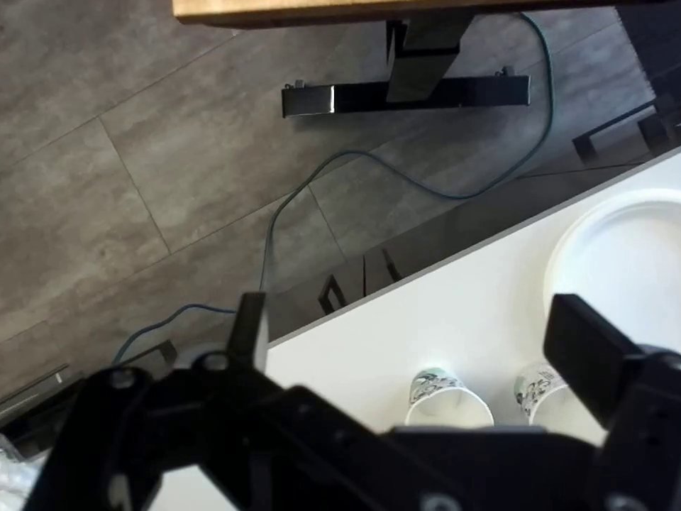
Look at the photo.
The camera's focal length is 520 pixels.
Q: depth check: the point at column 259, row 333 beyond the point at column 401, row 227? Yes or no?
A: No.
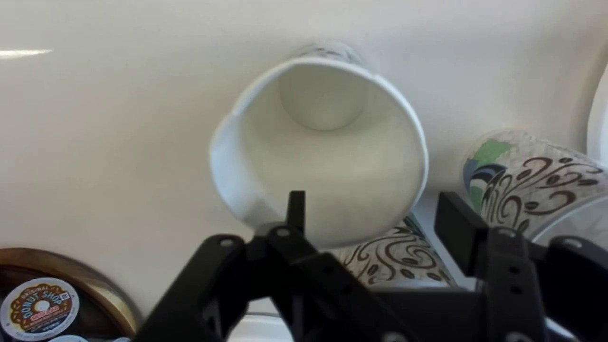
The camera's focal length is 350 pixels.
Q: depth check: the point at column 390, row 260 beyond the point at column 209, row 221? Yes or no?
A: No.
